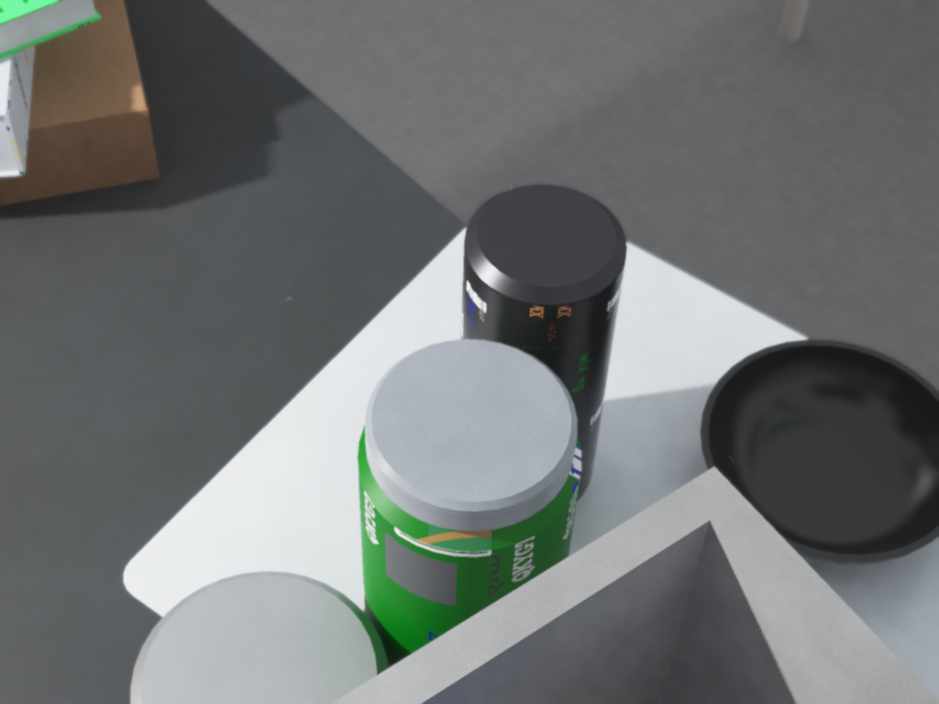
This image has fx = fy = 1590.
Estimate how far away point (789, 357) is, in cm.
62.8
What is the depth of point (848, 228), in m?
1.90
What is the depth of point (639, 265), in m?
0.69
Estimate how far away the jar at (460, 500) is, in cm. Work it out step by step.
Physical span ≈ 6.8 cm
Edges: (359, 505), (577, 495)
Span in the image = √((577 - 359)² + (505 - 495)²) = 218 px
Distance from the camera = focal length · physical span / span in the image = 1590 · 6.8 / 218 = 49.6 cm
